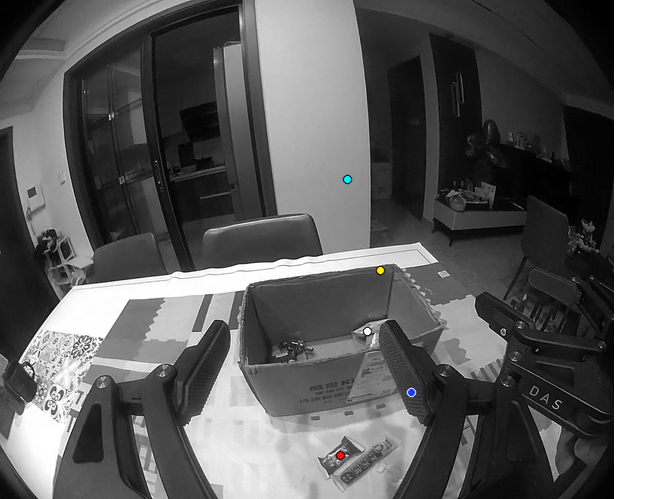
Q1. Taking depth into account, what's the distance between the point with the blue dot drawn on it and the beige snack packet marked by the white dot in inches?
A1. roughly 12.1 inches

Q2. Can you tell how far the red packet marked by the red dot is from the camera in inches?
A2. roughly 8.8 inches

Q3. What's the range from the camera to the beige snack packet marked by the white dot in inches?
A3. roughly 14.7 inches

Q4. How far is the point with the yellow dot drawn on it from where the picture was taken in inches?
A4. roughly 14.0 inches

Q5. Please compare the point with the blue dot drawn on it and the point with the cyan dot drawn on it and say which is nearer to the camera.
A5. the point with the blue dot drawn on it

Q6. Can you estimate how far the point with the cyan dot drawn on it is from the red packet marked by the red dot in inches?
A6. roughly 54.1 inches

